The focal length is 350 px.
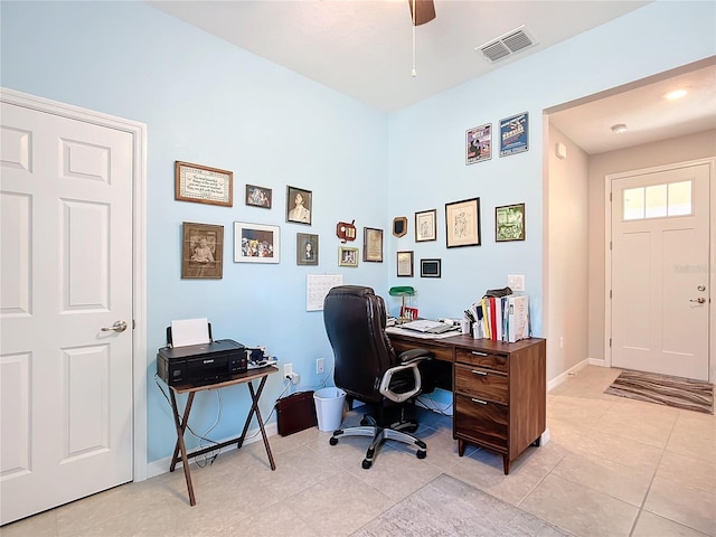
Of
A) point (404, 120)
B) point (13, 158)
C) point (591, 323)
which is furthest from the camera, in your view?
point (591, 323)

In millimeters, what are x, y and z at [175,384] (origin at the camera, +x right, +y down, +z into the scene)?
(-975, 618, 1877)

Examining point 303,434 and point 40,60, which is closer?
point 40,60

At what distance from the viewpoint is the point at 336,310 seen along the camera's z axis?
2307 mm

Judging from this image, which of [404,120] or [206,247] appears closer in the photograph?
[206,247]

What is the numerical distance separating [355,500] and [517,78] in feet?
10.1

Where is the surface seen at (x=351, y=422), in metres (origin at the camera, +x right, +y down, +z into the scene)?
(-0.05, 1.27, 2.91)

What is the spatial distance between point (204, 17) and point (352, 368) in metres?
2.44

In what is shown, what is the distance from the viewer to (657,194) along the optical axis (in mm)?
4195

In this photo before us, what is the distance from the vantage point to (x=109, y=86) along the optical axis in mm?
2008

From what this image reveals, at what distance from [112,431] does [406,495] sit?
1.70 m

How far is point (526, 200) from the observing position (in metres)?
2.63

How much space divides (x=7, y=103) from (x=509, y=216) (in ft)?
10.1

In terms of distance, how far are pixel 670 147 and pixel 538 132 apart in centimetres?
279

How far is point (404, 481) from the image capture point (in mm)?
2053

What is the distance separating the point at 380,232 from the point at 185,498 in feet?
8.48

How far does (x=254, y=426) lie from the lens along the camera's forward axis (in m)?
2.58

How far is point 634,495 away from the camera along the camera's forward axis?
6.28 feet

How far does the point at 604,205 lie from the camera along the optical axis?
4.55 meters

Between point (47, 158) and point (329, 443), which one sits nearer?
point (47, 158)

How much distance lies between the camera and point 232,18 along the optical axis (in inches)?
88.3

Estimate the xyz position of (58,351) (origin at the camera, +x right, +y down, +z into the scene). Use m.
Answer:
(-1.58, 0.44, 1.86)

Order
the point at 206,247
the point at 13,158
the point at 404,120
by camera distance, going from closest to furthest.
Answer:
the point at 13,158, the point at 206,247, the point at 404,120
